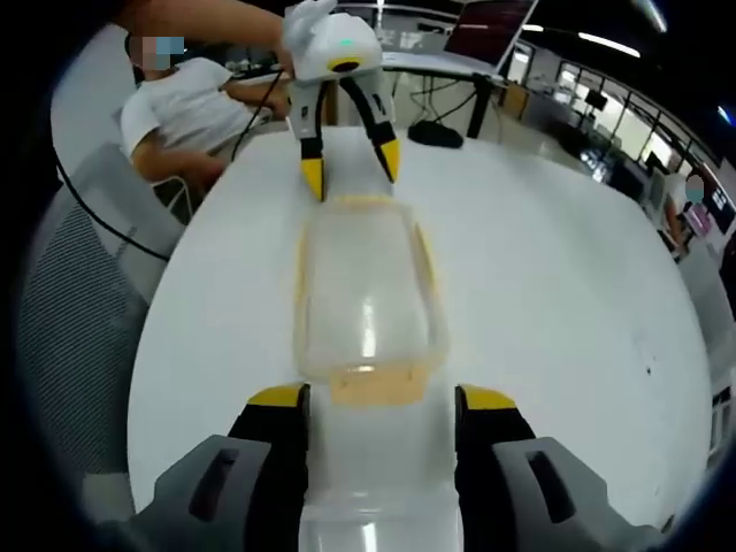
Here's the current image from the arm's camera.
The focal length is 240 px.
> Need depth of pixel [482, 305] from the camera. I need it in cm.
19.1 cm.
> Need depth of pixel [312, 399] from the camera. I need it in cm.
14.3 cm.
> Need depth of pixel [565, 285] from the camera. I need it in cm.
21.0 cm.
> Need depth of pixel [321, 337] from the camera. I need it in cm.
16.8 cm.
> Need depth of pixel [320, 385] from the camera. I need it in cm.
14.9 cm.
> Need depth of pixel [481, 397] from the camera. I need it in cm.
8.9 cm.
